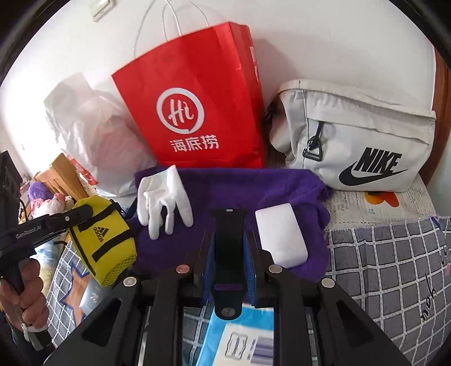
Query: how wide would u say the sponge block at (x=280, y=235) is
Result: 5 centimetres
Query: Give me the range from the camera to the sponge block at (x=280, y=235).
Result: 20 centimetres
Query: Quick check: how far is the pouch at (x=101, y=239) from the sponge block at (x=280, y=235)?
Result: 21 centimetres
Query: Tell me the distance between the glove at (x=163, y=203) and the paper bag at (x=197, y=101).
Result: 17 centimetres
